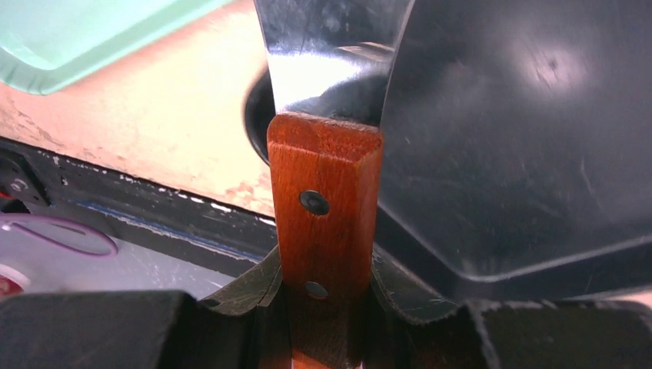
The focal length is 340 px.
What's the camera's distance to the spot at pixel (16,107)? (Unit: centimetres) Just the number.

27.4

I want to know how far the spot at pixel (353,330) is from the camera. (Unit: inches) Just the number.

3.7

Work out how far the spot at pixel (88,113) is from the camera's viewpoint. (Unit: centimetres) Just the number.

25.5

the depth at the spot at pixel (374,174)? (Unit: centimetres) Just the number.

7.1

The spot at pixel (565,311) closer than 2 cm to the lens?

no

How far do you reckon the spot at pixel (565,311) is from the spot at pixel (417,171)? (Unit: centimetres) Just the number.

17.7

